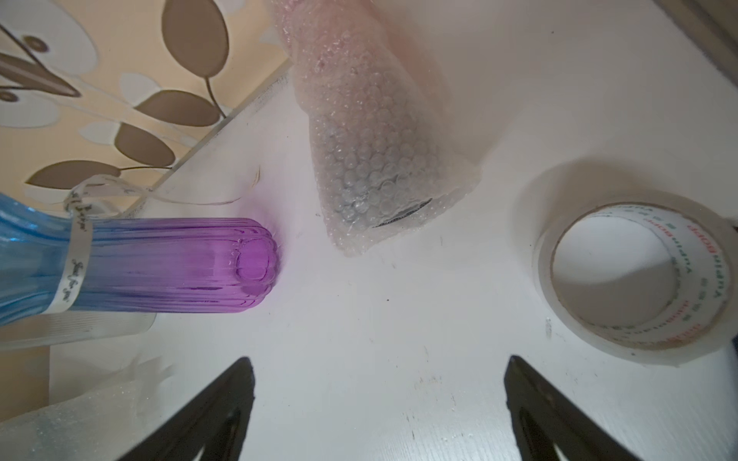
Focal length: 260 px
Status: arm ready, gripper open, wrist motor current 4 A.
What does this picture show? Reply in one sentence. Two dark gripper fingers reach over a white surface holding a ribbed glass-like object fading from blue to purple, something in bubble wrap and a roll of tape, with leaf-patterned material in the corner.
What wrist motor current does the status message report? 4 A
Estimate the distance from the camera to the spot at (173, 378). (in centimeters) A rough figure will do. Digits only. 37
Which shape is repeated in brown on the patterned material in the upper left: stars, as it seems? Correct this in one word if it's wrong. Leaves
